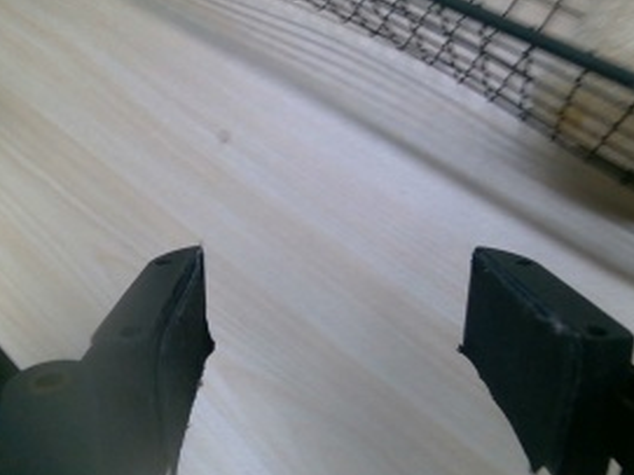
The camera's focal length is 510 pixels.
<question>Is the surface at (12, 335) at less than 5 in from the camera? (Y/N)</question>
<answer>N</answer>
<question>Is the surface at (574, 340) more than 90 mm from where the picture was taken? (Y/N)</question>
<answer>N</answer>
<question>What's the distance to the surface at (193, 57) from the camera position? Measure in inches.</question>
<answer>approximately 9.2 in</answer>
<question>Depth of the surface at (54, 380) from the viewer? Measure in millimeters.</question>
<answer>approximately 64 mm</answer>
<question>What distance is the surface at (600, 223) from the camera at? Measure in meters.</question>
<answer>approximately 0.172 m</answer>
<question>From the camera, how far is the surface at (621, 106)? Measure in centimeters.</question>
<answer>approximately 17.5 cm</answer>
